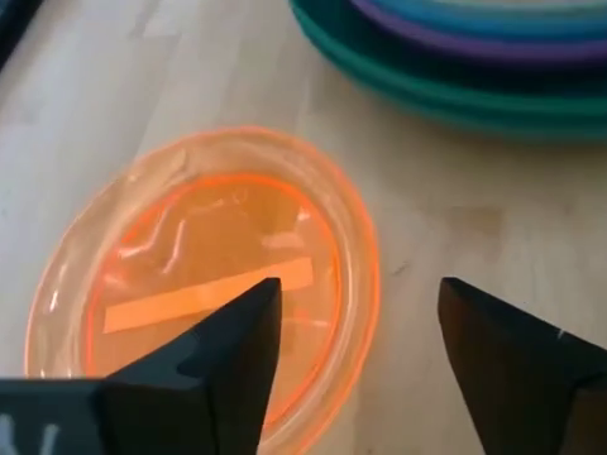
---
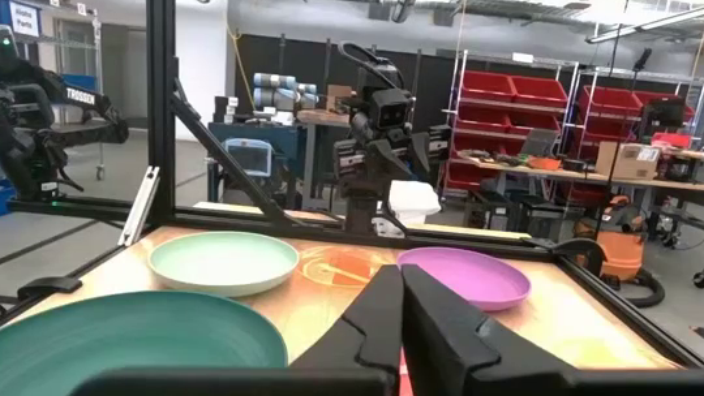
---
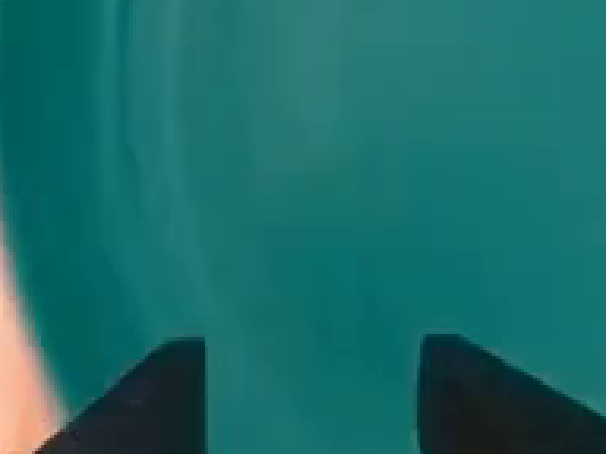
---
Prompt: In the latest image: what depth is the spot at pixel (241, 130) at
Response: ~7.2 inches

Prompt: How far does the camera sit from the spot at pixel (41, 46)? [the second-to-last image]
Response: ~137.3 inches

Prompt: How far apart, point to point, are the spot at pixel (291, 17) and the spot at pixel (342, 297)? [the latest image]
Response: ~2.0 inches

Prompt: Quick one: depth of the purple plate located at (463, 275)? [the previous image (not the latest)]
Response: ~25.5 inches

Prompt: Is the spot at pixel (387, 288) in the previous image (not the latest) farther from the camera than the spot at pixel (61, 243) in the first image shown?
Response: no

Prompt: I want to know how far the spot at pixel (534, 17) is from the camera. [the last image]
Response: ~7.4 inches

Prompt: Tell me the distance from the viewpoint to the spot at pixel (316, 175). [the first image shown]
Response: ~7.1 inches

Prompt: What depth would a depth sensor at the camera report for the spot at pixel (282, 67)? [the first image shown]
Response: ~8.8 inches

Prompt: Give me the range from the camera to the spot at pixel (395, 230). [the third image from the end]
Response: ~6.4 inches

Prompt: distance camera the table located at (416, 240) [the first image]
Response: ~6.2 inches

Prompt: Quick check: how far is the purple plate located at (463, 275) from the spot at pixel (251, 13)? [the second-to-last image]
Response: ~192.5 inches

